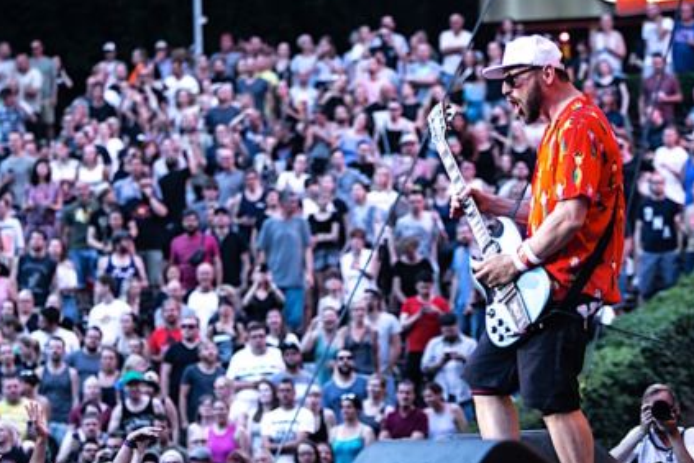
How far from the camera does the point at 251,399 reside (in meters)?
16.1

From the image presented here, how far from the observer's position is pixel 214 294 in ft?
60.3

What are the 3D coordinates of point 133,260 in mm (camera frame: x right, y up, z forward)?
(-2138, -287, 18985)

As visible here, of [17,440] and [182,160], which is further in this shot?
[182,160]

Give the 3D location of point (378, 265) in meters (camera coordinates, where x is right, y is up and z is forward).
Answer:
(0.30, -0.33, 18.61)

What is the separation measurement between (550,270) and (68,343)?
36.3 feet

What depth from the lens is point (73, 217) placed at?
65.4 ft

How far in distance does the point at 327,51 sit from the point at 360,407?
27.5ft

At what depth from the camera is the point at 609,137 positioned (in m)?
7.00

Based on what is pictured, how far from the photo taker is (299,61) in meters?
23.1

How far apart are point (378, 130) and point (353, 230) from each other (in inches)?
134

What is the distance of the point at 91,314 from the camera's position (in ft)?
58.9

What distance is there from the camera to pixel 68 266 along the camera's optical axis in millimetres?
18892

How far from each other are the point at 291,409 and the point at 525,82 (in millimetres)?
8907

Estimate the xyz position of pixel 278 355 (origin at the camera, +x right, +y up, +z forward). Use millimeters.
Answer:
(-612, -1101, 16858)

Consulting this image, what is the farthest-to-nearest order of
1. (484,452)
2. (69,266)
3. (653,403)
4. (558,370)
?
(69,266) → (653,403) → (558,370) → (484,452)

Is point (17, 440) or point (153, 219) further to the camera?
point (153, 219)

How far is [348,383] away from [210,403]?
1.25m

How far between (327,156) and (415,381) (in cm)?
444

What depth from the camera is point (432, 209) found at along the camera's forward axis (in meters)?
19.2

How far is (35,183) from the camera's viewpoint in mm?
20701

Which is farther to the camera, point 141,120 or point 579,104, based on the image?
point 141,120

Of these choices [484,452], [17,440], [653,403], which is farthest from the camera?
[17,440]
